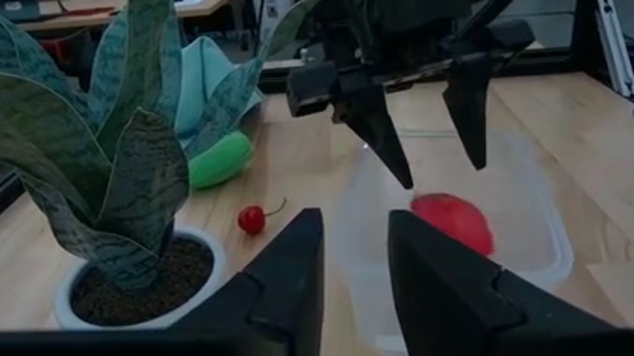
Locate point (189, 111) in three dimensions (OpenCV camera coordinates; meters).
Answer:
(-0.154, -0.081, 0.590)

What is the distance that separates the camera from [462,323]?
0.224 ft

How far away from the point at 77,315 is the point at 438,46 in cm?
28.1

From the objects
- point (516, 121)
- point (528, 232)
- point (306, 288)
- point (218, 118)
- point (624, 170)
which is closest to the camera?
point (306, 288)

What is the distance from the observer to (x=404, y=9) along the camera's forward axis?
30.1 centimetres

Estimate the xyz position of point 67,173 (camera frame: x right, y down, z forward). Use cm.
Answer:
(-10.5, -0.2, 20.5)

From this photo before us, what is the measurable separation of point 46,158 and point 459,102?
0.28 meters

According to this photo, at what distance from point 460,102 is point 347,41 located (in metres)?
0.10

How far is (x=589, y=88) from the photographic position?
2.248 ft

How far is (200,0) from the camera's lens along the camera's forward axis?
208.2 cm

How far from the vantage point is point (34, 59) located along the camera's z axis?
227 mm

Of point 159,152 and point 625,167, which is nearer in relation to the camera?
point 159,152

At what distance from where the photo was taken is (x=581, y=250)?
1.254 feet

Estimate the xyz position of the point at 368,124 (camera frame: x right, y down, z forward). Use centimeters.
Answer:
(3.6, -3.8, 34.4)

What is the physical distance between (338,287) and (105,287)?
16.4 cm

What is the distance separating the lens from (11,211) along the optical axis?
49.6 cm

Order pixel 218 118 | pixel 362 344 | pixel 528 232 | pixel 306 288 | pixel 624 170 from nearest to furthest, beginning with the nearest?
pixel 306 288, pixel 218 118, pixel 362 344, pixel 528 232, pixel 624 170

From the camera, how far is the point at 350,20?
0.35 meters

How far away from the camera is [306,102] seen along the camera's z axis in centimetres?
33.3

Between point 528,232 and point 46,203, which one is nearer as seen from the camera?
point 46,203

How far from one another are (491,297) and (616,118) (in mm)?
626

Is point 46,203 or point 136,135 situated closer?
point 136,135

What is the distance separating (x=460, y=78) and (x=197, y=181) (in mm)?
282
